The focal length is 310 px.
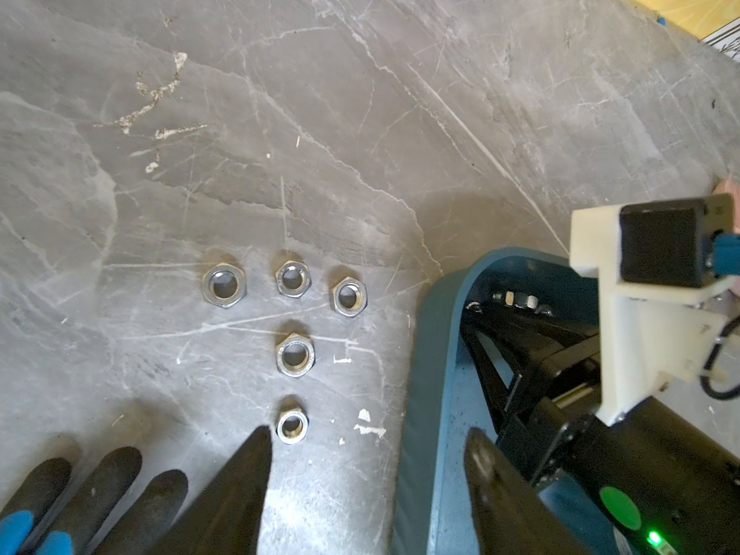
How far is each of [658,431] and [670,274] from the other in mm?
69

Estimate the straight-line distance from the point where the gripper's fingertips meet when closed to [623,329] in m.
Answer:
0.118

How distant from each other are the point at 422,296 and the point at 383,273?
0.036 meters

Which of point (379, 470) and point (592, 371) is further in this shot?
point (379, 470)

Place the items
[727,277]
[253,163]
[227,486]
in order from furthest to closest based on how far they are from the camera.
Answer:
[253,163] > [727,277] > [227,486]

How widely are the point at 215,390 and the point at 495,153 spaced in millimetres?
278

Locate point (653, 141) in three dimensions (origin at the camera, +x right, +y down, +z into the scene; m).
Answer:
(0.323, -0.146, 0.357)

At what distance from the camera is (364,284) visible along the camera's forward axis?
0.224 m

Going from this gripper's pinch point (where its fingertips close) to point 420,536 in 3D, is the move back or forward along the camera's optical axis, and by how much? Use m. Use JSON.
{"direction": "forward", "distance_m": 0.073}

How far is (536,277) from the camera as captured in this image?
22.3cm

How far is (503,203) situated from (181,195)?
249 mm

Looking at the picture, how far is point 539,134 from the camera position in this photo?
11.59 inches

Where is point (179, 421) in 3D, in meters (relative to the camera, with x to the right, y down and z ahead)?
(-0.111, 0.078, 0.179)

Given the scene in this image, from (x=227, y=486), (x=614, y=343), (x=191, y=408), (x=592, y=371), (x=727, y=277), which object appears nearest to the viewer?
(x=227, y=486)

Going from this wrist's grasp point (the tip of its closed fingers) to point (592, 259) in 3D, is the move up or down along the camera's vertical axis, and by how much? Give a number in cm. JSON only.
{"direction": "up", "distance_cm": 5.6}

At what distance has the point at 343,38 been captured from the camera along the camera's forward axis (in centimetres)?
23.0

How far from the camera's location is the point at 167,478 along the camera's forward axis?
14.3 cm

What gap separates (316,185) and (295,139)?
32 mm

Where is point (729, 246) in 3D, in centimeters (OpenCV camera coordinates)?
(12.4, -1.0, 11.0)

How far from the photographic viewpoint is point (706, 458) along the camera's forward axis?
12.9 cm

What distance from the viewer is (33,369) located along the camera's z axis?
158 mm

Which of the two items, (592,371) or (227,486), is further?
(592,371)

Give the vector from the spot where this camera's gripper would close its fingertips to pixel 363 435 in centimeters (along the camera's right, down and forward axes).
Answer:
(-0.2, 5.4, 12.1)

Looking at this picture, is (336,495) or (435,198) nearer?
(336,495)

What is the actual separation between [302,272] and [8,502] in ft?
0.562

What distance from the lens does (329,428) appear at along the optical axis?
0.687 feet

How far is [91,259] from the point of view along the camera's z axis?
16.9 cm
